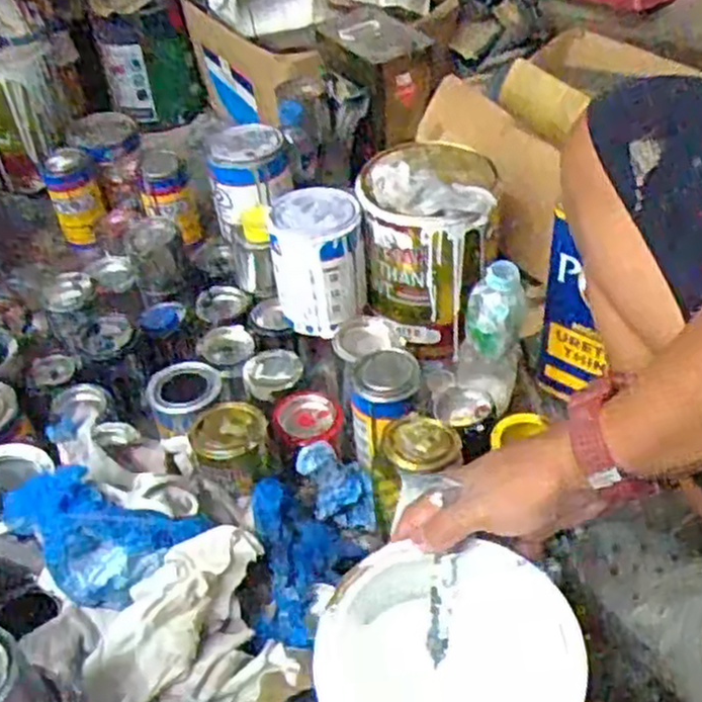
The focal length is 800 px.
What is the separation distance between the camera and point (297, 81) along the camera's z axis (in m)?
1.131

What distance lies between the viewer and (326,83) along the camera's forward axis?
110.1cm

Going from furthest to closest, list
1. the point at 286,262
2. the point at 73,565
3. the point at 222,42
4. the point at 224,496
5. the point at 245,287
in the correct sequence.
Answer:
the point at 222,42, the point at 245,287, the point at 286,262, the point at 224,496, the point at 73,565

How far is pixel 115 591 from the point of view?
2.230 ft

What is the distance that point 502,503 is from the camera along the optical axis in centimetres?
49.0

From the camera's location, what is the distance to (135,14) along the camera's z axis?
1.318 metres

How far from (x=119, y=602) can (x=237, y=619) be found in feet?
0.335

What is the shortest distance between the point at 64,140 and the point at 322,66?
0.433 metres

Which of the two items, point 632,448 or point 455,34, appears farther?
point 455,34

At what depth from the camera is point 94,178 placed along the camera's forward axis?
1.146m

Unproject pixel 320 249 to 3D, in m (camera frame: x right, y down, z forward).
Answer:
(-0.033, -0.108, 0.859)

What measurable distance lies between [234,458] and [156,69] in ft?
2.888

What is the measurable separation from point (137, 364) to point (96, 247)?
36.1cm

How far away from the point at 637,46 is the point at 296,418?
2.617ft

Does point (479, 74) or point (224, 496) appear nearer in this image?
point (224, 496)

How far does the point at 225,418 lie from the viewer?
0.763m

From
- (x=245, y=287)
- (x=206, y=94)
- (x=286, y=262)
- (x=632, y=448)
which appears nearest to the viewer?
(x=632, y=448)

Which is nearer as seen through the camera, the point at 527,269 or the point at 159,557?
the point at 159,557

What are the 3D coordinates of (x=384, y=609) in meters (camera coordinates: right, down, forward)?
(0.026, 0.195, 0.607)

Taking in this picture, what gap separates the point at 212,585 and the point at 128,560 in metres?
0.075

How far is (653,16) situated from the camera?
117.5 centimetres

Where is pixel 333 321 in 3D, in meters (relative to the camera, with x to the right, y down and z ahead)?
(-0.020, -0.034, 0.916)

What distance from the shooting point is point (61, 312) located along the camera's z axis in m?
0.959
